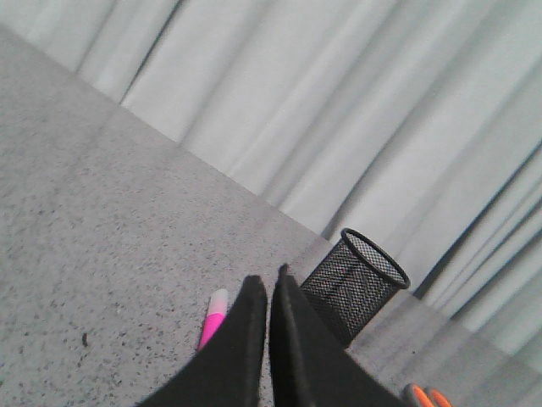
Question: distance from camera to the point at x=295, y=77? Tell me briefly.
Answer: I'd estimate 65.0 centimeters.

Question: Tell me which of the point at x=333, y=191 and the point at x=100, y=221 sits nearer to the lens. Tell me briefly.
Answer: It looks like the point at x=100, y=221 is nearer.

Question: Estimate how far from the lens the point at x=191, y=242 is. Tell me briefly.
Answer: About 42.4 centimeters from the camera.

